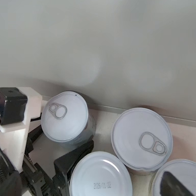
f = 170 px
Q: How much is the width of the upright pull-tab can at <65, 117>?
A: 7.4 centimeters
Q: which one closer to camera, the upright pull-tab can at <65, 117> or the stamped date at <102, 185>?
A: the stamped date
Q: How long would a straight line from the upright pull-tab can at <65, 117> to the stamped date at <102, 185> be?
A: 10.0 centimeters
